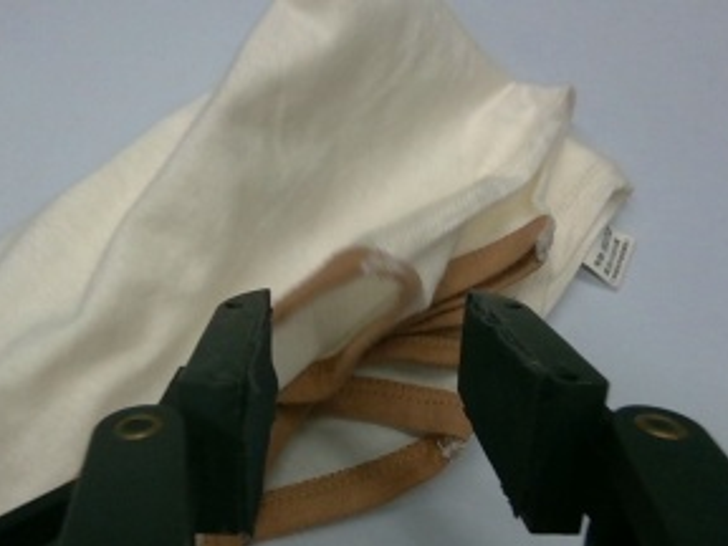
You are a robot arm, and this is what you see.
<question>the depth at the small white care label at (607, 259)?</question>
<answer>0.170 m</answer>
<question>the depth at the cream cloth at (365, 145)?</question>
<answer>0.173 m</answer>
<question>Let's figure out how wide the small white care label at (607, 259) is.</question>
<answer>0.012 m</answer>
